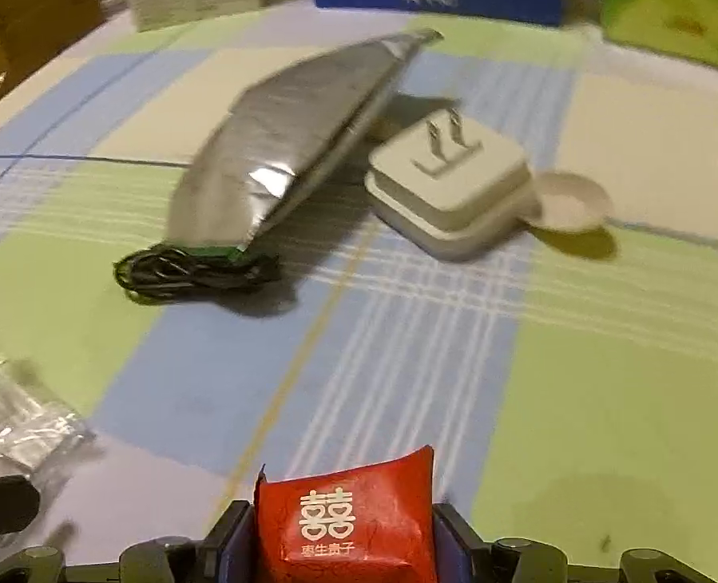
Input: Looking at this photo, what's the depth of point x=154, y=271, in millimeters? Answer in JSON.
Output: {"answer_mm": 251}
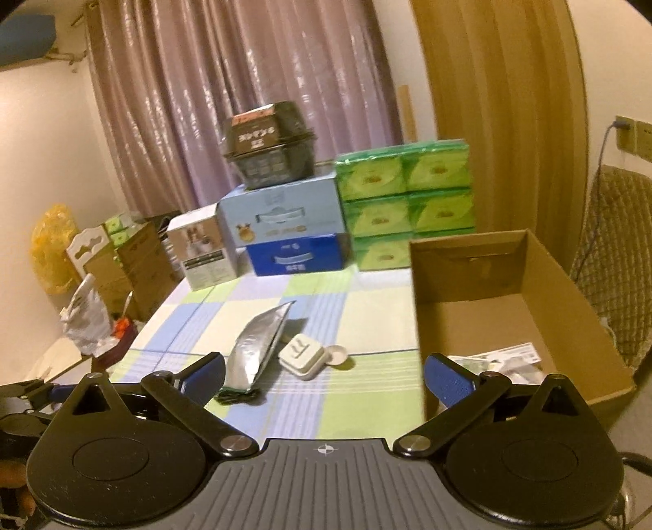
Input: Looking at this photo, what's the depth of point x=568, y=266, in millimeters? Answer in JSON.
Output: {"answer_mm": 797}
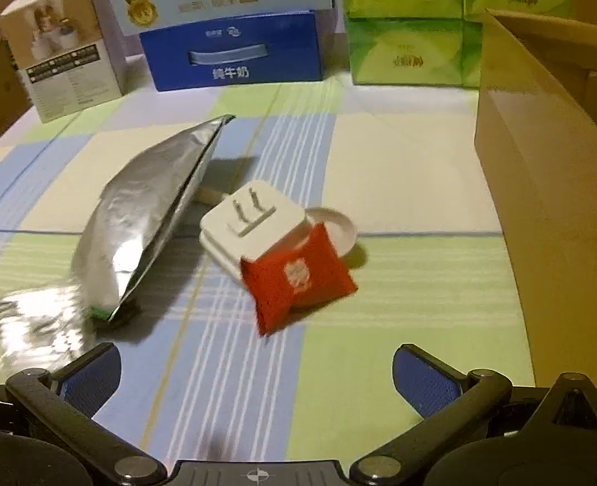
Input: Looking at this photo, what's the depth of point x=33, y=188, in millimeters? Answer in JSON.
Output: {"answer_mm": 384}
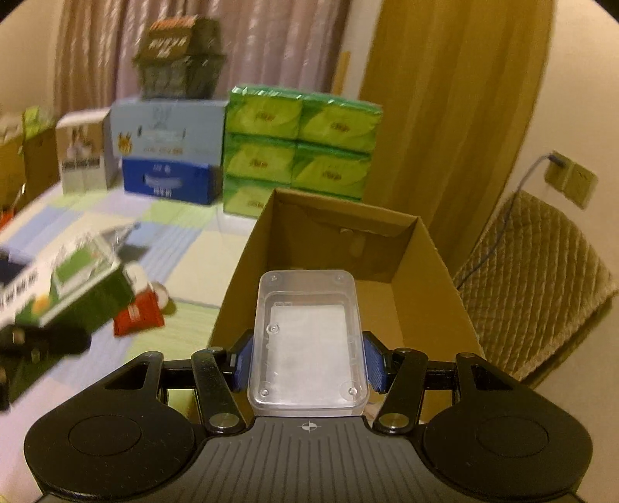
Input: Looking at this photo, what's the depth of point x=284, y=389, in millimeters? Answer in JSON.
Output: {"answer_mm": 110}
